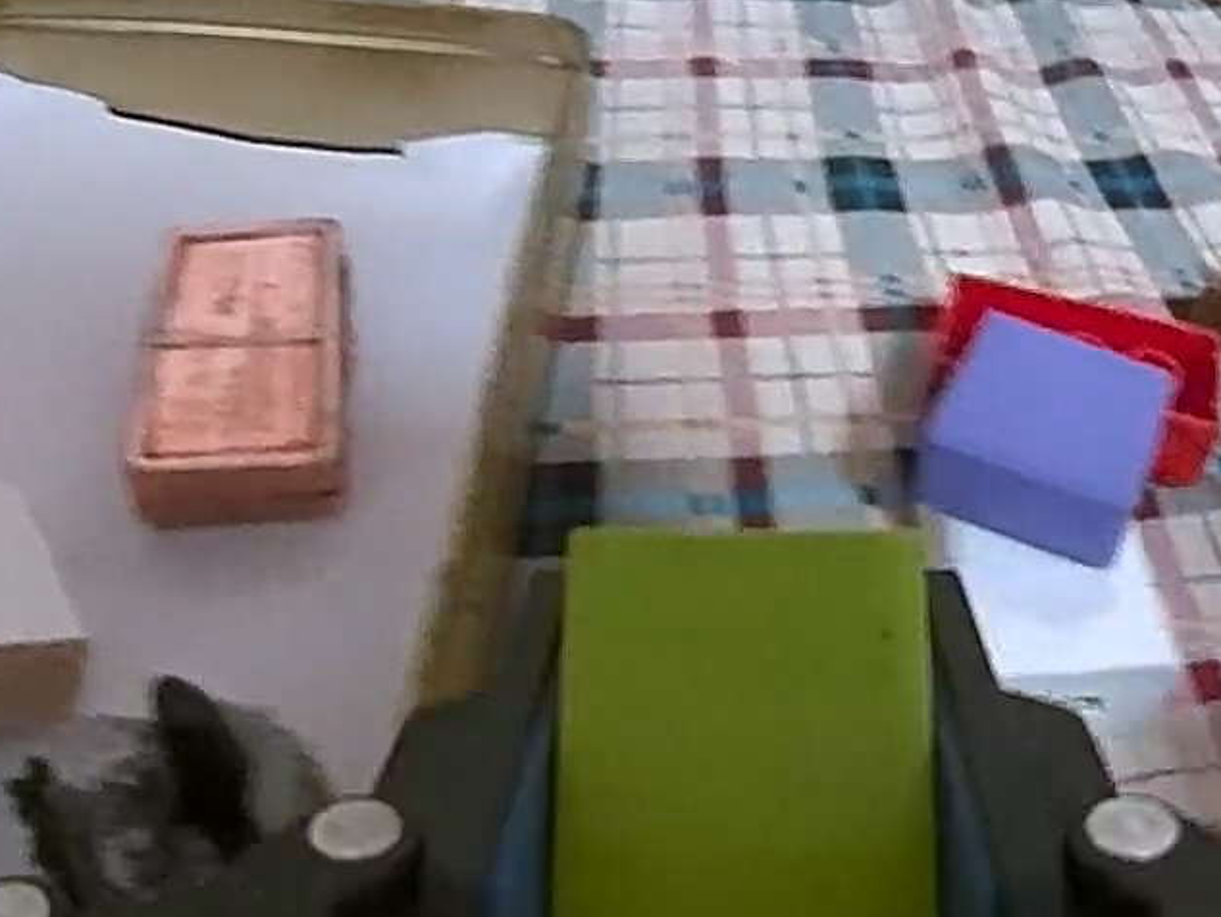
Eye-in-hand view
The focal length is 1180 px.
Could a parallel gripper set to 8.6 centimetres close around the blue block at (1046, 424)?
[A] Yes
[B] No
A
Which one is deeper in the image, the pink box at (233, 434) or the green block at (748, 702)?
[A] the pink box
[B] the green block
A
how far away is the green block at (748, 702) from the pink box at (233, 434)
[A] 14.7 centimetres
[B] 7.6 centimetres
A
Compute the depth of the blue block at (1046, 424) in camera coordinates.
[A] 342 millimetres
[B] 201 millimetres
B
